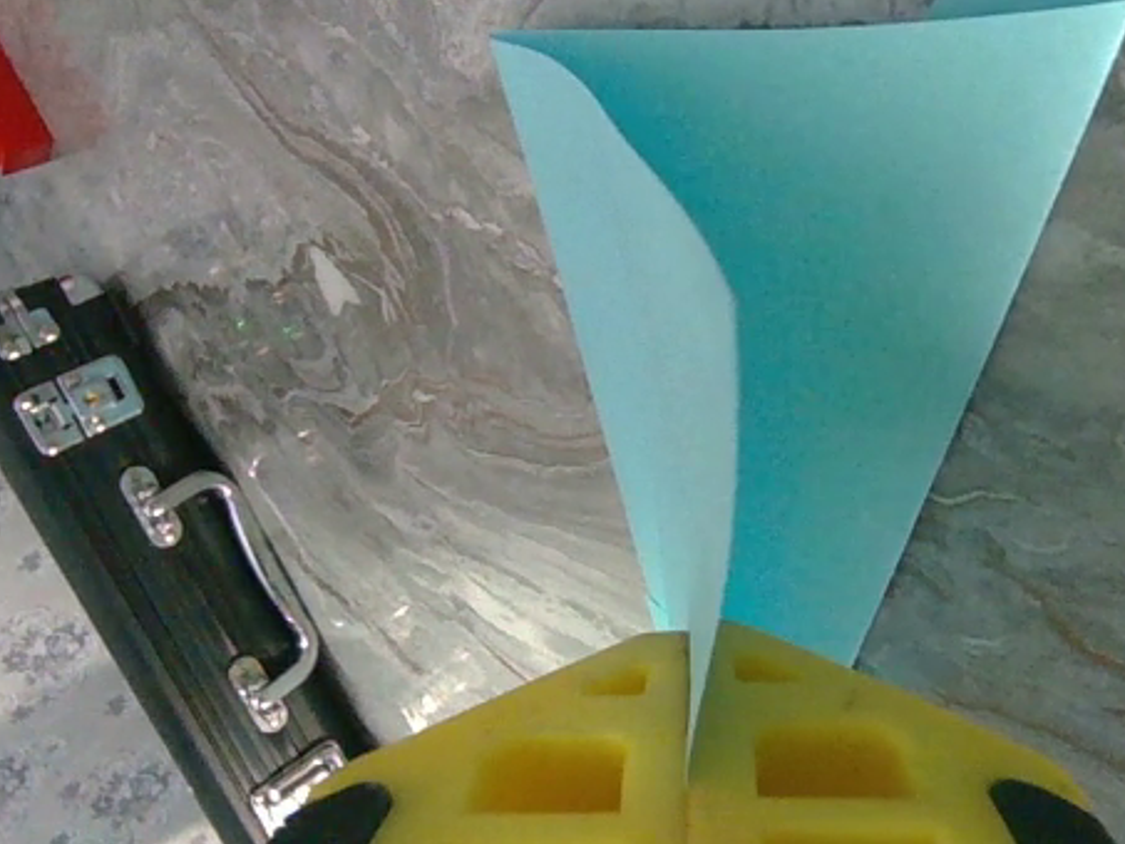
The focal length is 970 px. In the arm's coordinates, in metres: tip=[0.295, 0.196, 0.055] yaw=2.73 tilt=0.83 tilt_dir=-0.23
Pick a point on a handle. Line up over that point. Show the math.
Handle: at (252, 542)
Spot straight below the gripper: (918, 486)
Error right in the image ≈ -0.307 m
Error up in the image ≈ -0.232 m
Image right, in the arm's axes = (cos(yaw), sin(yaw)) = (cos(2.73), sin(2.73)) = (-0.916, 0.400)
Image up, in the arm's axes = (-sin(yaw), cos(yaw)) = (-0.400, -0.916)
Move = error right · image right + error up · image up = -0.307 · (-0.916, 0.400) + (-0.232) · (-0.400, -0.916) = (0.374, 0.090) m
Target = tip + move = (0.295, 0.196) + (0.374, 0.090) = (0.669, 0.286) m
Length of the move = √(0.374² + 0.090²) = 0.385 m
Lined up before moving (within 0.02 m)? 0.385 ≥ 0.02, so no
